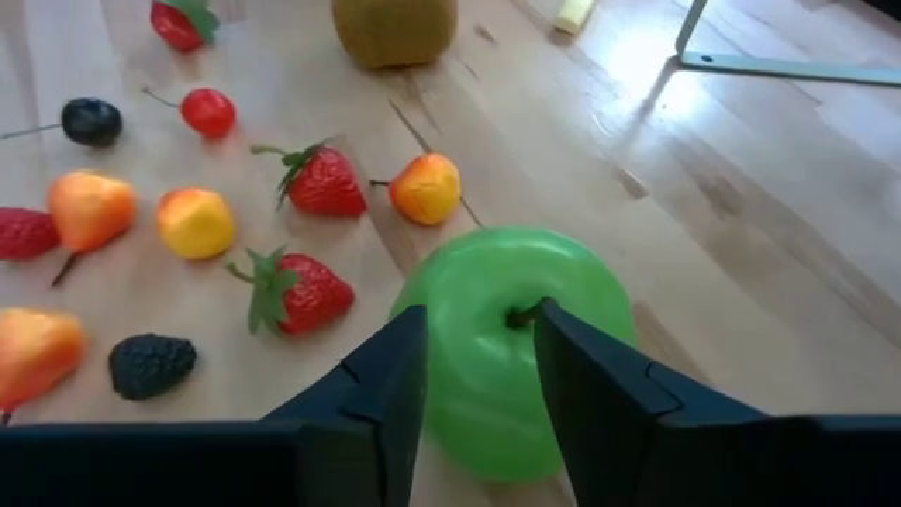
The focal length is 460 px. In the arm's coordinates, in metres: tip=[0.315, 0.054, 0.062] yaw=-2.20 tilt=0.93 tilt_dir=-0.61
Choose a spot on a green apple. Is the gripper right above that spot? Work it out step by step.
Green apple: at (507, 354)
Where the gripper would land: (489, 345)
Offset right in the picture ≈ 0.005 m
Offset up in the picture ≈ -0.003 m
Picture right, in the arm's axes = (cos(yaw), sin(yaw)) = (cos(-2.20), sin(-2.20)) = (-0.589, -0.808)
Picture up, in the arm's axes = (-sin(yaw), cos(yaw)) = (0.808, -0.589)
Move = offset right × picture right + offset up × picture up = 0.005 × (-0.589, -0.808) + (-0.003) × (0.808, -0.589) = (-0.005, -0.002) m
Goal = tip + move = (0.315, 0.054) + (-0.005, -0.002) = (0.310, 0.052) m
Distance to move = √((-0.005)² + (-0.002)²) = 0.005 m
Lined up (within 0.02 m)? 0.005 < 0.02, so yes
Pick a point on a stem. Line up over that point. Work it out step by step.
Stem: at (524, 317)
Where the gripper would land: (489, 345)
Offset right in the picture ≈ 0.010 m
Offset up in the picture ≈ 0.007 m
Picture right, in the arm's axes = (cos(yaw), sin(yaw)) = (cos(-2.20), sin(-2.20)) = (-0.589, -0.808)
Picture up, in the arm's axes = (-sin(yaw), cos(yaw)) = (0.808, -0.589)
Move = offset right × picture right + offset up × picture up = 0.010 × (-0.589, -0.808) + 0.007 × (0.808, -0.589) = (0.000, -0.012) m
Goal = tip + move = (0.315, 0.054) + (0.000, -0.012) = (0.315, 0.042) m
Distance to move = √(0.000² + (-0.012)²) = 0.012 m
Lined up before the move (within 0.02 m)? 0.012 < 0.02, so yes
